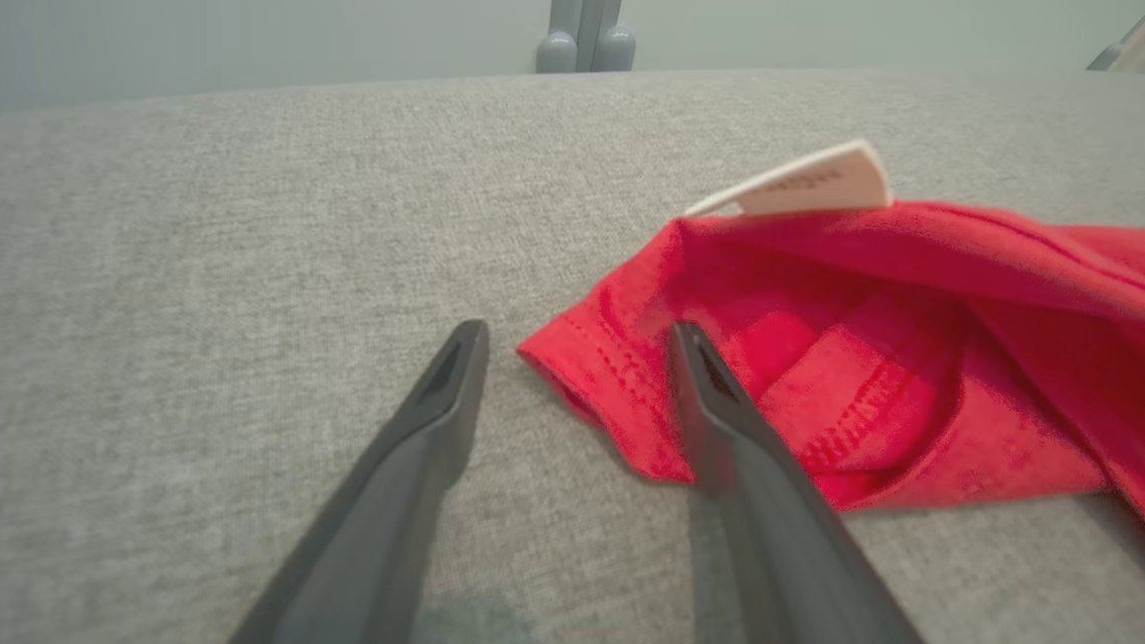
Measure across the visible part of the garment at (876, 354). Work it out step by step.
Physical size ≈ 4.9 cm
Opposite edges: (860, 507), (893, 206)
Size in the image = √((893 − 860)² + (507 − 206)²) = 303 px
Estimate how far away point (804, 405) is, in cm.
8.6
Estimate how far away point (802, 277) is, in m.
0.103
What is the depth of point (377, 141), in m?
0.137
